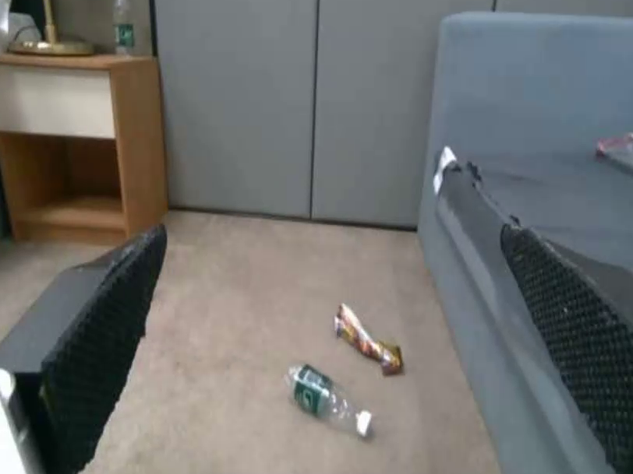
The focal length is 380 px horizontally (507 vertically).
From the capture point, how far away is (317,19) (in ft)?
4.138

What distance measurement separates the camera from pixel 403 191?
1442 mm

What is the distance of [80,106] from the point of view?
1.053m

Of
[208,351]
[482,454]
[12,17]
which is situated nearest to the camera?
[482,454]

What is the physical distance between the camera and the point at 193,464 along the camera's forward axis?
613 millimetres

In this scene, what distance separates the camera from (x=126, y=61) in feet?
3.597

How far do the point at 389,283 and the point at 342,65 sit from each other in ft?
1.911

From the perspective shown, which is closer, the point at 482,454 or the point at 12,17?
the point at 482,454

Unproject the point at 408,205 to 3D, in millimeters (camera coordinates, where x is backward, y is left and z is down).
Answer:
(-1459, -346, -91)

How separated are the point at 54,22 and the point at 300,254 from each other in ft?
3.231

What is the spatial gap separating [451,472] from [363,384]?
0.204m

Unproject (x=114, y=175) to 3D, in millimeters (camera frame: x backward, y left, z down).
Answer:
(-1465, 799, -182)

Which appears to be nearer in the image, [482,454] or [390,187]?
[482,454]

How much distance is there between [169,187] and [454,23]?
1.094 metres

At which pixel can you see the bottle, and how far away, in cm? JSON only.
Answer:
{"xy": [327, 402], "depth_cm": 70.1}

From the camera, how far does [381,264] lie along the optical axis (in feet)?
4.038

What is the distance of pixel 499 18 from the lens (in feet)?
3.602

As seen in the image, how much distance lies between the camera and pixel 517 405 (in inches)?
22.73
